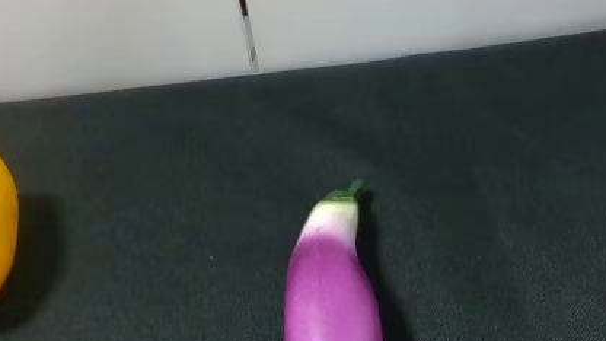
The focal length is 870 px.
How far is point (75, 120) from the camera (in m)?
0.61
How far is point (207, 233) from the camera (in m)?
0.53
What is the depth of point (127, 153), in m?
0.58
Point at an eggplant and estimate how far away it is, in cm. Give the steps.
Location: (332, 337)
Edge pixels: (284, 322), (380, 322)
Apparent size = 380 - 284 = 96 px
Actual size ~ 4.8 cm
Depth = focal length * actual size / apparent size = 870 * 4.8 / 96 = 43.5 cm
